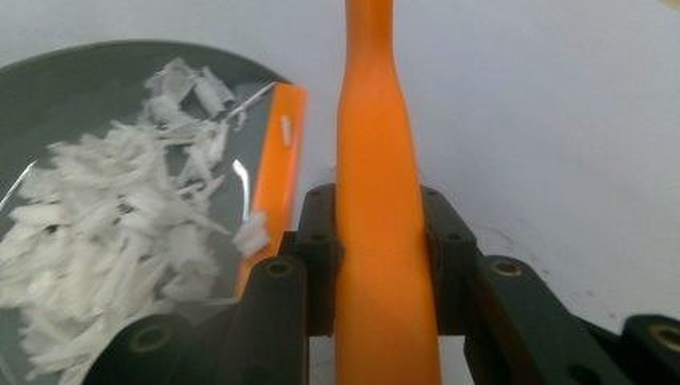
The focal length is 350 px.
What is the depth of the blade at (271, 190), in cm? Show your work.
Actual size ~ 1.8 cm
Edges: (255, 188), (293, 194)
Size in the image = sqrt((293 - 255)**2 + (194 - 188)**2) = 38 px
Distance = focal length * actual size / size in the image = 350 * 1.8 / 38 = 16.6 cm
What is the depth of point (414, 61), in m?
0.207
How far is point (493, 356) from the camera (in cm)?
6.5
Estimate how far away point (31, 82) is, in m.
0.157
